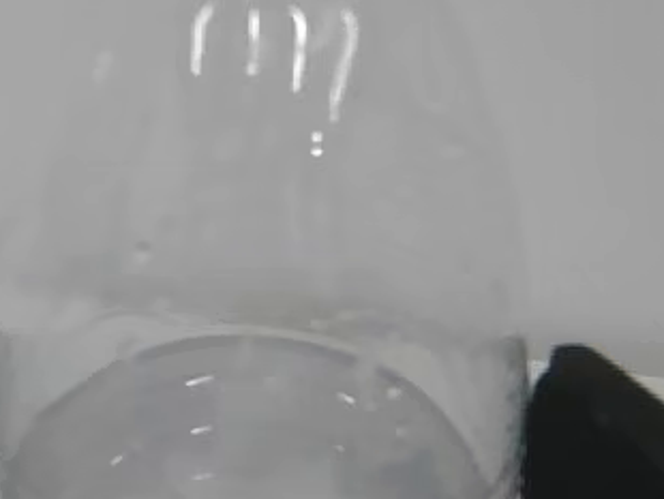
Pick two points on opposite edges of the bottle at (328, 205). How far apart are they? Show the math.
Physical size ≈ 18.0 cm
Edges: (22, 205), (515, 205)
Apparent size = 515 − 22 = 493 px
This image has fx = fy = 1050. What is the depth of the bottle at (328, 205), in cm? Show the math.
Distance = focal length × physical size / apparent size = 1050 × 18.0 / 493 = 38.3 cm
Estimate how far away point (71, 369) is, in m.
0.353
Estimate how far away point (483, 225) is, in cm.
36.4
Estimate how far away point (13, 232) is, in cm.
40.5
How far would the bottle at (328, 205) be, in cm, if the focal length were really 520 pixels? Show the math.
Distance = focal length × physical size / apparent size = 520 × 18.0 / 493 = 19.0 cm
